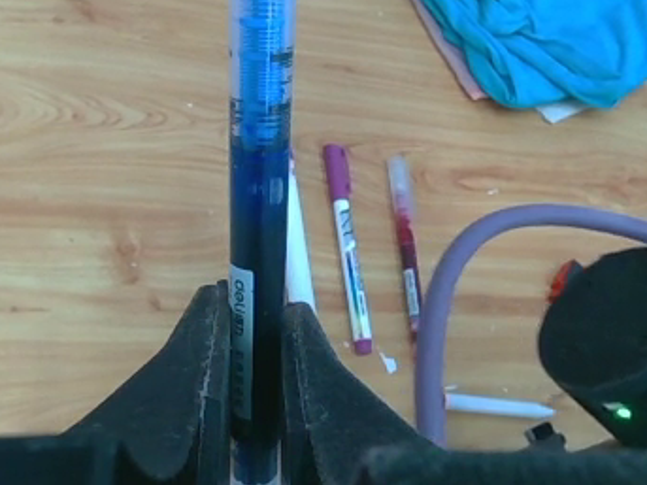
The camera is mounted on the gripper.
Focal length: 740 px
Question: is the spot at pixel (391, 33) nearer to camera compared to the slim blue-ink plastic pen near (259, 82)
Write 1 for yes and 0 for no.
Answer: 0

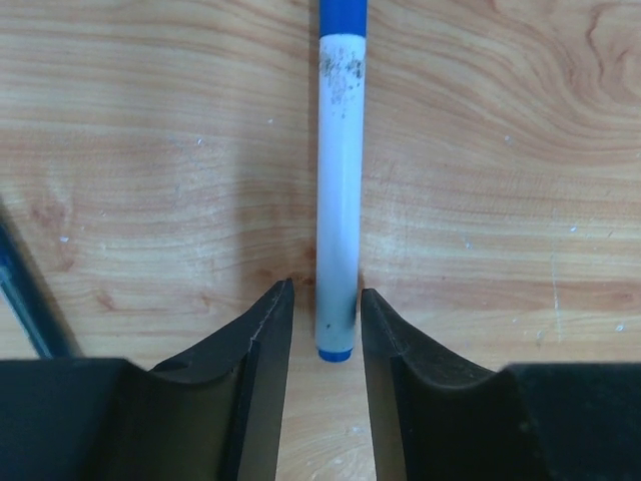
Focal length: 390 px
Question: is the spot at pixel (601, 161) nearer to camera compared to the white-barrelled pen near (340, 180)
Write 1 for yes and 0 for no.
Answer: 0

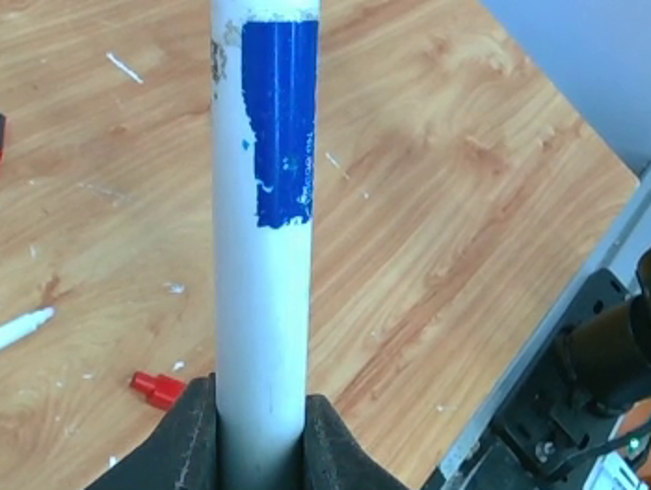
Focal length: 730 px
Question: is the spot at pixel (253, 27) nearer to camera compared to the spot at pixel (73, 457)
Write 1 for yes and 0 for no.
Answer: 1

